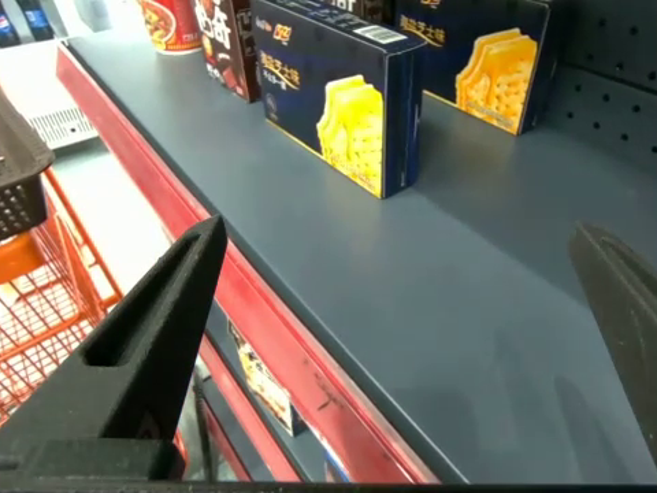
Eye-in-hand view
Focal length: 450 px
> Measure how far point <500, 411> and point <381, 92> are from each other. (in millimetres) No need to be exact. Just the number.
174
> Measure how far point <185, 162> and point <397, 141> are from each other. (in millimetres) No need to be exact. Just the number.
168
> Measure how far point <388, 52> and point <433, 374> are from each other. (in millimetres) No need to be exact. Just the number.
164
> Range to point <500, 411>? (in millimetres) No need to be exact. Just the number.
192
> Let me know the depth of point <185, 162>. (in millimetres) No need to be exact. Just the number.
351
> Of point <397, 141> and point <433, 374>, which one is farther from the camera?
point <397, 141>
> Give me the depth of point <158, 351>. (in millimetres) No need to be exact. Just the number.
86
> Estimate the camera's range to point <388, 52>. (in millimetres) No need to be exact. Just the number.
233
